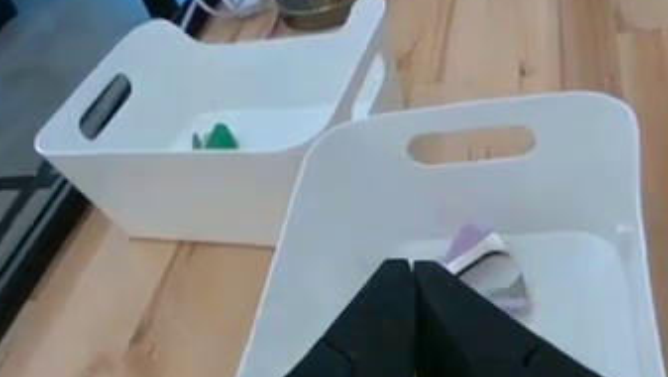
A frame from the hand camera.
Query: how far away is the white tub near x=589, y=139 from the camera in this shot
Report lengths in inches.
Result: 10.3 in.
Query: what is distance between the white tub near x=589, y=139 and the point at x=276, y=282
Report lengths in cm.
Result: 14.0 cm.
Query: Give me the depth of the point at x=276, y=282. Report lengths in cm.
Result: 24.0 cm.
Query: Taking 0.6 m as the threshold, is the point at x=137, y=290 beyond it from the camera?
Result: No.
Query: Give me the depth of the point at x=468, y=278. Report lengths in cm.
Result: 30.2 cm.
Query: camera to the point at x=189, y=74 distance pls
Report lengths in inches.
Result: 18.4 in.
